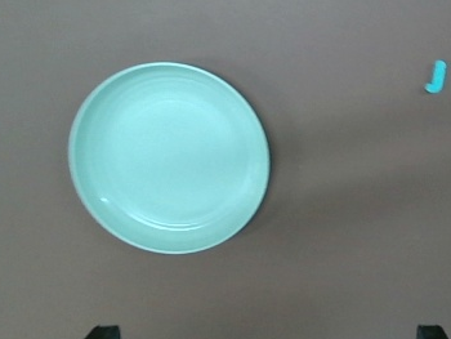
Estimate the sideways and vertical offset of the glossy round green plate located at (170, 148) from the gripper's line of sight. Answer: 0.126 m to the left, 0.030 m up
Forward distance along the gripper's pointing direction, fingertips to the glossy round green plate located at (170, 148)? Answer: 0.357 m
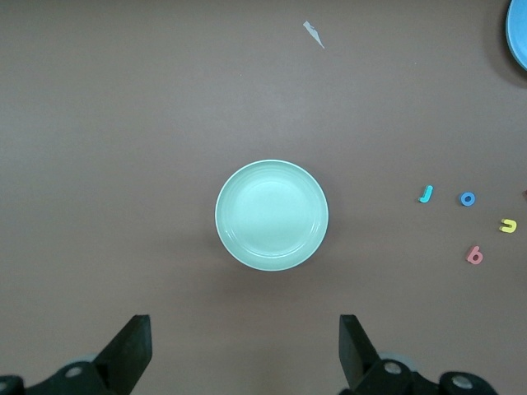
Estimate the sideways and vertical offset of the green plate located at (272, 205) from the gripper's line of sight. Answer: 0.021 m to the right, 0.018 m up
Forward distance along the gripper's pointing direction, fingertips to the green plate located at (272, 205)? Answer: 0.416 m
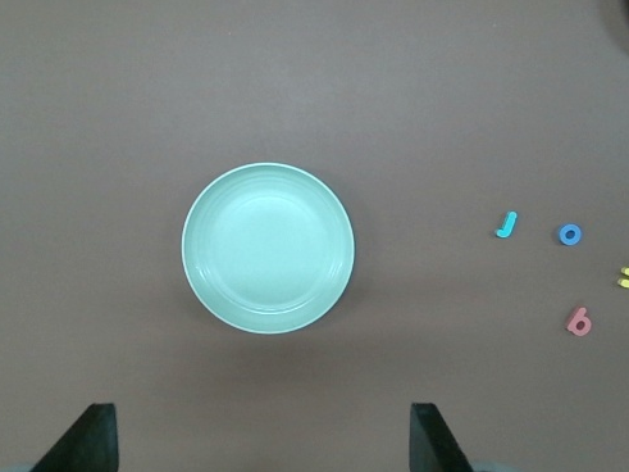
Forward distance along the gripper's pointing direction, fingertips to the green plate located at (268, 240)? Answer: 0.424 m
